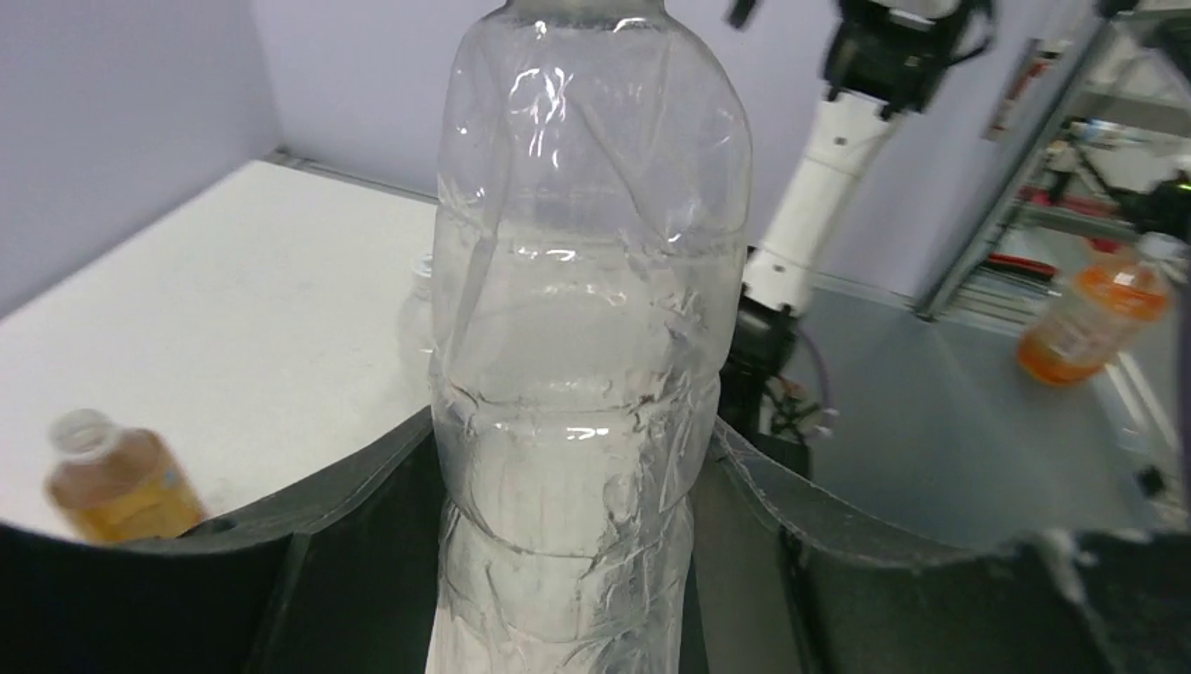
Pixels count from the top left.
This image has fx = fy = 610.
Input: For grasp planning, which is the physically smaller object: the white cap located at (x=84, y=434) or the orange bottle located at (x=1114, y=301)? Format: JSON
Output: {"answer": "white cap"}
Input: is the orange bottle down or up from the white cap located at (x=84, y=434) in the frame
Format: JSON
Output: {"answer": "up"}
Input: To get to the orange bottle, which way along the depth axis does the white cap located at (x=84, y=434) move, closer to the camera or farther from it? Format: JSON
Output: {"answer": "farther"}
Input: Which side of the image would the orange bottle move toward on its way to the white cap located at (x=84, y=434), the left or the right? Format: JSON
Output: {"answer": "left"}
